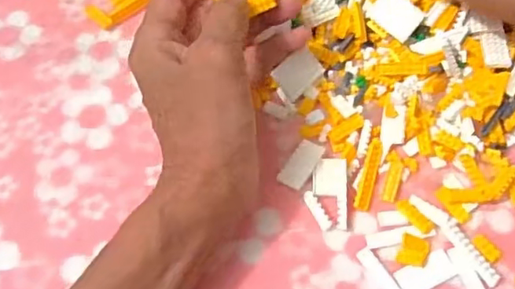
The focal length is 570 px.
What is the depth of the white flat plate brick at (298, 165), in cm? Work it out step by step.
Edges: (314, 143), (287, 186)
Actual size ≈ 3.1 cm
Size in the image = √((314 − 287)² + (186 − 143)²) = 51 px
Distance = focal length × actual size ÷ size in the image = 570 × 3.1 ÷ 51 = 34.6 cm
